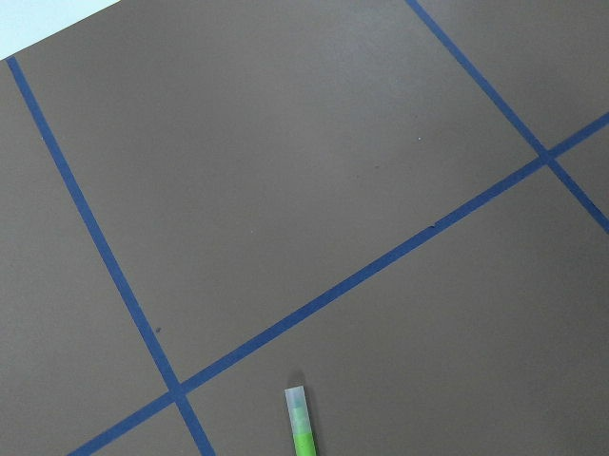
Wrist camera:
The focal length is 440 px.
The range from the camera to the spot at pixel <420, 179> is 17 inches.
Out of the spot at pixel <95, 55> and the spot at pixel <110, 310>, closest to the camera is the spot at pixel <110, 310>.
The range from the camera to the spot at pixel <468, 351> is 15 inches.
Measured point to point, the spot at pixel <456, 345> and the spot at pixel <420, 179> are 6 inches apart.
Looking through the camera, the spot at pixel <456, 345> is about 15 inches away.
The direct distance between the spot at pixel <468, 351> and the spot at pixel <191, 139> works out to 13 inches.
Taking depth into account, the spot at pixel <165, 325> and the spot at pixel <95, 55> are 12 inches apart.
The spot at pixel <165, 325> sits 15 inches from the camera.
